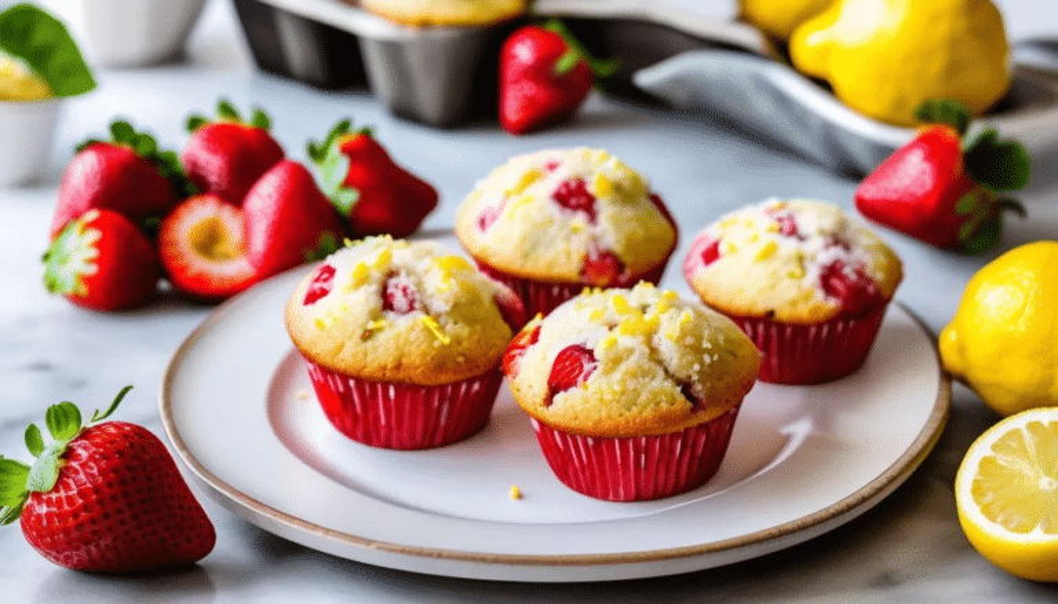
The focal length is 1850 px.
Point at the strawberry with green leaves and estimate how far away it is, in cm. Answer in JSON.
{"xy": [947, 183], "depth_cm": 65.4}
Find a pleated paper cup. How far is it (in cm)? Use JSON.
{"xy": [638, 458], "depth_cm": 50.7}
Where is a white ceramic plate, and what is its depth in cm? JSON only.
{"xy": [474, 478], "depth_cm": 53.0}
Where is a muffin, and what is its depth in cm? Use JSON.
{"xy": [633, 390], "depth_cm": 50.3}
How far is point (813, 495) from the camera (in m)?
0.500
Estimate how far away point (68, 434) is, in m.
0.478
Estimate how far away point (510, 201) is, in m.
0.600
